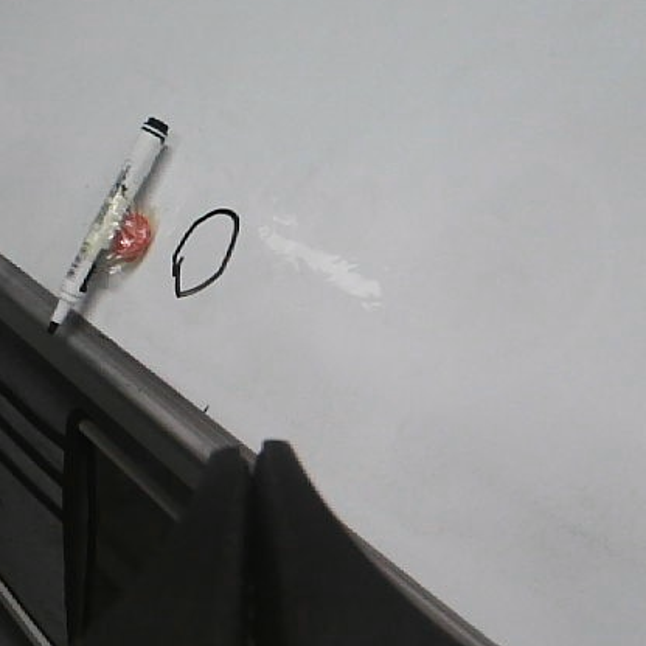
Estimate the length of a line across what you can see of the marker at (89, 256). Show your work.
Physical size ≈ 13.8 cm
Edge pixels: (50, 333), (160, 122)
Size in the image = √((160 - 50)² + (333 - 122)²) = 238 px
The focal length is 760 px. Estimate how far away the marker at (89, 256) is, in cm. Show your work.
Distance from the camera = focal length × physical size / size in the image = 760 × 13.8 / 238 = 44.1 cm
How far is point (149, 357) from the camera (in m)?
0.423
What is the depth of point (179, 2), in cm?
47.8
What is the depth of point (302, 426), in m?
0.360
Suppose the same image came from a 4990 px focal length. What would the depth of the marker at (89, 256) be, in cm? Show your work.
Distance from the camera = focal length × physical size / size in the image = 4990 × 13.8 / 238 = 289.3 cm
